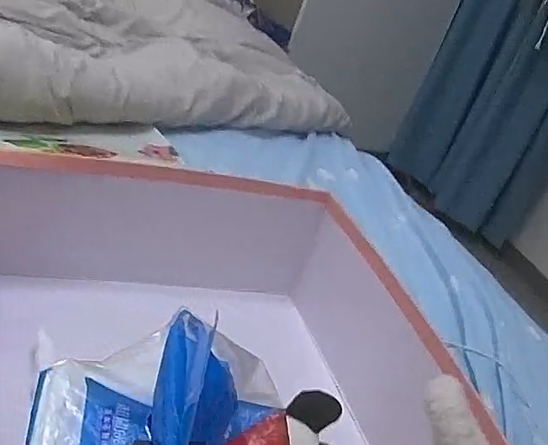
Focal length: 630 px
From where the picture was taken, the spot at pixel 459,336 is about 698mm away.
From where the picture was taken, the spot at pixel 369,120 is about 2584mm away.
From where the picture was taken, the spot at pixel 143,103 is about 837mm away.
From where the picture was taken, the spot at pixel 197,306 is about 575mm away.
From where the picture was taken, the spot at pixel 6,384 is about 415mm away.
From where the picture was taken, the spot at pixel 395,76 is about 2493mm away.
